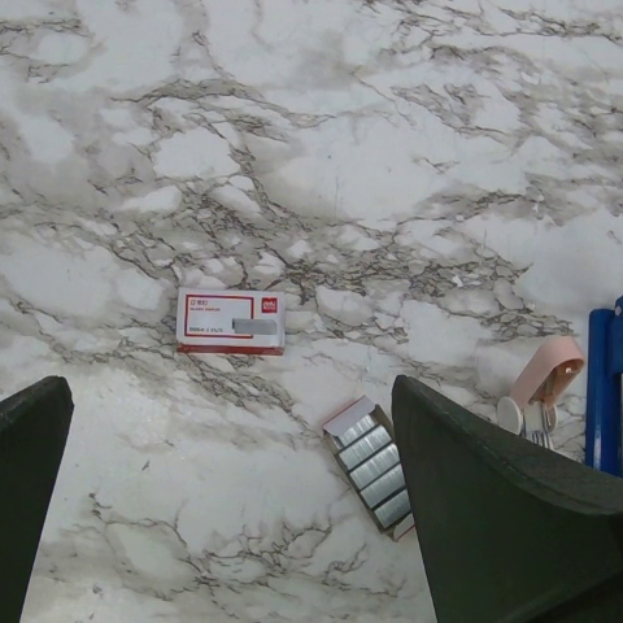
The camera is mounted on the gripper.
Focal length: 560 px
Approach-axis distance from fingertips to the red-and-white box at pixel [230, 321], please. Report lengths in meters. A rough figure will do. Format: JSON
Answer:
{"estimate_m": 0.14}
